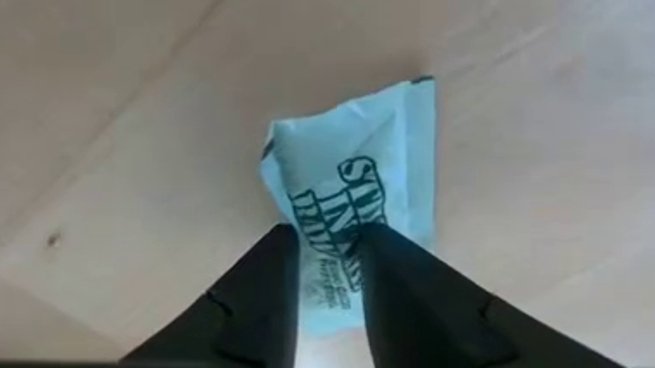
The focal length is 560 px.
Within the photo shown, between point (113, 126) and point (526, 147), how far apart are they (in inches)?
3.08

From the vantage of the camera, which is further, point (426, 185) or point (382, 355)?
point (426, 185)

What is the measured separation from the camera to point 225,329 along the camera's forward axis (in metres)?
0.064

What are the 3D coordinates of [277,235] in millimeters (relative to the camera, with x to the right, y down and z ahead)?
(-9, 9, 98)

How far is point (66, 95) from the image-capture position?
92 mm

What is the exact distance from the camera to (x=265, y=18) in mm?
89

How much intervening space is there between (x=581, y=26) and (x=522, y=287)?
0.064m

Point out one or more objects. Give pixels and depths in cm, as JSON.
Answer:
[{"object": "Stevia sachet", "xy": [353, 216], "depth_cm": 10.9}]

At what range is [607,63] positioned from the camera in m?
0.104

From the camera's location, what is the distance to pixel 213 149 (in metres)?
0.103

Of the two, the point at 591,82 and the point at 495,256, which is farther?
the point at 495,256

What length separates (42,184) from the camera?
0.103 meters

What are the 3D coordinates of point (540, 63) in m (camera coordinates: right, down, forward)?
(0.037, -0.021, 0.102)

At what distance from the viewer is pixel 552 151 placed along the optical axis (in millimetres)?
114

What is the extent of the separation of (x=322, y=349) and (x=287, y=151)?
0.063 meters

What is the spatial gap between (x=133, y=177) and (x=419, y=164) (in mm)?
55

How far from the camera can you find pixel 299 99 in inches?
3.91

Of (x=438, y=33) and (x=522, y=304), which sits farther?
(x=522, y=304)
